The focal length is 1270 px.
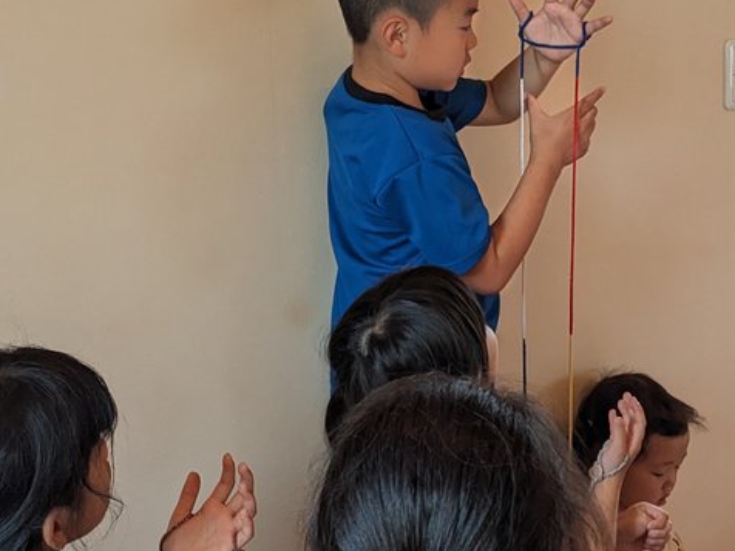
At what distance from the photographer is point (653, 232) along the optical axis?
1.91 m

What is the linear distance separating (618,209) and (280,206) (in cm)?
55

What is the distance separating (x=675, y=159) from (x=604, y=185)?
0.14 metres

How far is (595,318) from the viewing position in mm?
1878

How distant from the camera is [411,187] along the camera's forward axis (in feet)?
4.78

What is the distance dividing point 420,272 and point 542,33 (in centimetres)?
43

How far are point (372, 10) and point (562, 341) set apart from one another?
611 mm

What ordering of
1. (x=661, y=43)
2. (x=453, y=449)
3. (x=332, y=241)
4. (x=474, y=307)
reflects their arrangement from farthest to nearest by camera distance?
(x=661, y=43)
(x=332, y=241)
(x=474, y=307)
(x=453, y=449)

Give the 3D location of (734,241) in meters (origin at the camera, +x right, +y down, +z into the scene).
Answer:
(0.58, -0.05, 2.00)

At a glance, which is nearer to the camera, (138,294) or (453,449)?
(453,449)

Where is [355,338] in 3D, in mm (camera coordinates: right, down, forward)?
(-12, 66, 1321)

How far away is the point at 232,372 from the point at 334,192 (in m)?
0.26

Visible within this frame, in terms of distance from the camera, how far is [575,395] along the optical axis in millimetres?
1860

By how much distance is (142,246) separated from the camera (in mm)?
1519

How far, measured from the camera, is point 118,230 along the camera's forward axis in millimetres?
1501

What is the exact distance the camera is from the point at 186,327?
1.56 metres

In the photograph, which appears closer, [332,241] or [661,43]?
[332,241]

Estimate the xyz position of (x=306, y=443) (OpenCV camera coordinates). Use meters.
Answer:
(-0.08, 0.22, 1.66)

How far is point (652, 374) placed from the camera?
195cm

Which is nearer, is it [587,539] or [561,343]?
[587,539]

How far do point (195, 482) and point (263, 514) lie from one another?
1.24ft

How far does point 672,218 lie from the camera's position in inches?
75.9

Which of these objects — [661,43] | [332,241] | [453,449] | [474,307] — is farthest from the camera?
[661,43]
